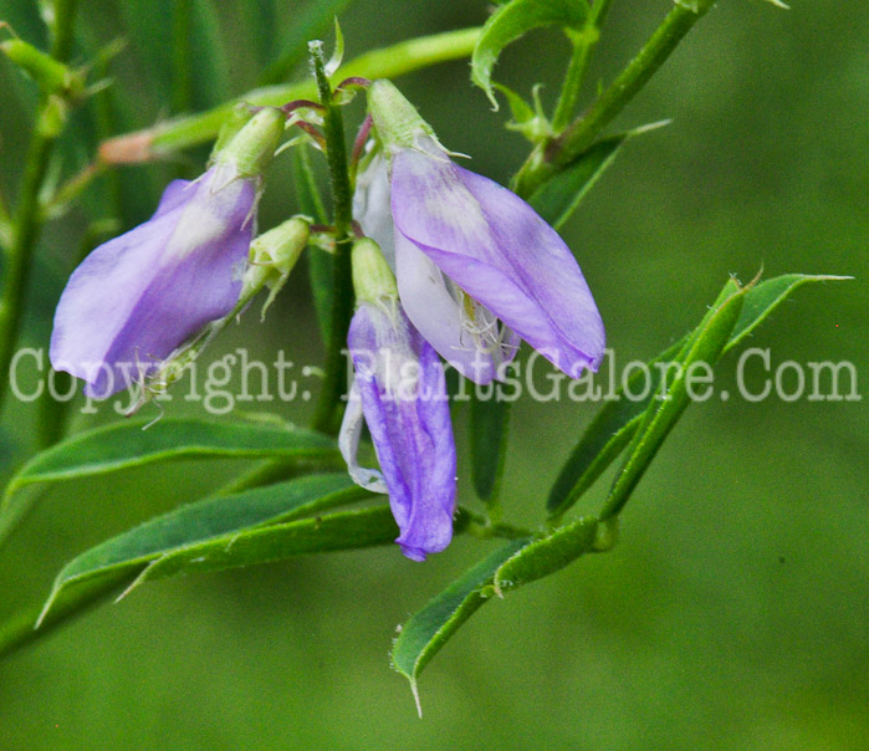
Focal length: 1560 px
the narrow lanceolate leaf @ column 224, row 539 depth (from camera) - 2 inches
measured depth of the drooping flower @ column 398, row 410 - 2 inches
